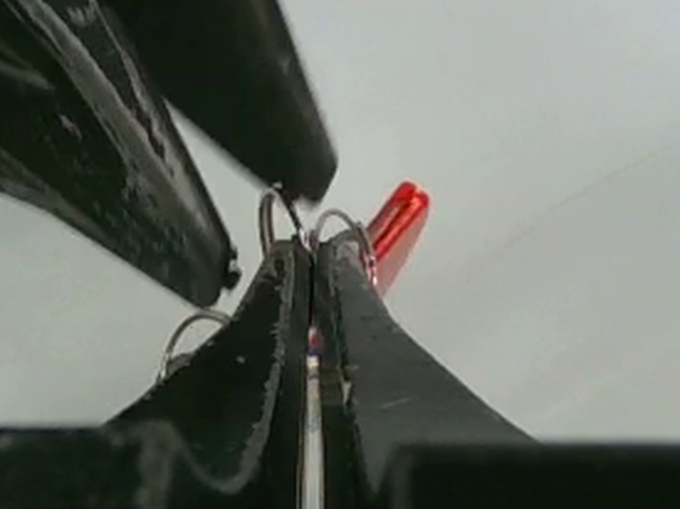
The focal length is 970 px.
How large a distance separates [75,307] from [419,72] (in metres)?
0.250

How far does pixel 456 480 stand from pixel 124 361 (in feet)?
1.267

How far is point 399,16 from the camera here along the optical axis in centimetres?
58.5

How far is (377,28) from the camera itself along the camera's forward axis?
573mm

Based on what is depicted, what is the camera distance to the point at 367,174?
505 mm

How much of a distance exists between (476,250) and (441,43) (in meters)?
0.154

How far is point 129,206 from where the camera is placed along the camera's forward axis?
13.6 centimetres

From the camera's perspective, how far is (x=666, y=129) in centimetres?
58.5

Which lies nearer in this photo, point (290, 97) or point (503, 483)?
point (503, 483)

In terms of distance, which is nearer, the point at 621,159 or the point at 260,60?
the point at 260,60

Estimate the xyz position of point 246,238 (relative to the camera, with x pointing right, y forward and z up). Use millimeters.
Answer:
(-45, 460, 8)

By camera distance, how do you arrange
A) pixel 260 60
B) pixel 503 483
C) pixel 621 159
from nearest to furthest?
pixel 503 483, pixel 260 60, pixel 621 159

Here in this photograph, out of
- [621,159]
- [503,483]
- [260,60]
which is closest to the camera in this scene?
[503,483]

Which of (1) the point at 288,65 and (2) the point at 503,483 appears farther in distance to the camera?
(1) the point at 288,65

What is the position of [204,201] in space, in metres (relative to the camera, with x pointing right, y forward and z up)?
(-0.019, 0.137, 0.008)

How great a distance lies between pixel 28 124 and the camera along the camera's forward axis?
136 mm

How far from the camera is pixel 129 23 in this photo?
153 mm

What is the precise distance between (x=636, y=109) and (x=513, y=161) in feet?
0.352

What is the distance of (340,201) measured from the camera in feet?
1.604

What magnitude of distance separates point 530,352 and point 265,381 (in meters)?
0.386

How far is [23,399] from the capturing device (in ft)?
1.270

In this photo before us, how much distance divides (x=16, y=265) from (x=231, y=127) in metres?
0.293

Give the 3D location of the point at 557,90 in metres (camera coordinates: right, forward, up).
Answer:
(0.131, 0.582, 0.100)
